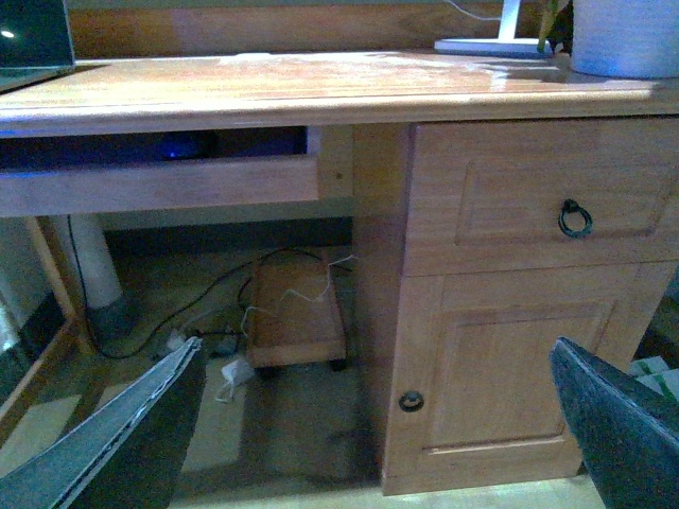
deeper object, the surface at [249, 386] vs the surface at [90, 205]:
surface at [249, 386]
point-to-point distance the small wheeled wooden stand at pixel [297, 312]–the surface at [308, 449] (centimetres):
36.9
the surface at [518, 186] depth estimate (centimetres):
48.3
